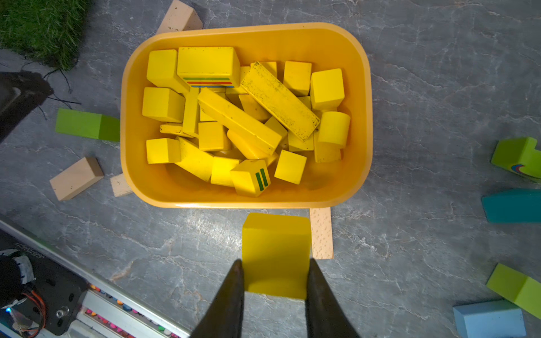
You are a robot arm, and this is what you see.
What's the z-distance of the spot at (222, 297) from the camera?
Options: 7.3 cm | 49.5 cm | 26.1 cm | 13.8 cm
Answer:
7.3 cm
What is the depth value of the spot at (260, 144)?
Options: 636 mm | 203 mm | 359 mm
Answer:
203 mm
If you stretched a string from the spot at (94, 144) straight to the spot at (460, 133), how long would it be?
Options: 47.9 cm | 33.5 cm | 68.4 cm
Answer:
47.9 cm
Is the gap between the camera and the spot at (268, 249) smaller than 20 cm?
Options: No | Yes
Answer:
Yes
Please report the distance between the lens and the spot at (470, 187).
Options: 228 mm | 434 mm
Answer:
228 mm
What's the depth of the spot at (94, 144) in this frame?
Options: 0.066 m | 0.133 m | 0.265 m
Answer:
0.265 m
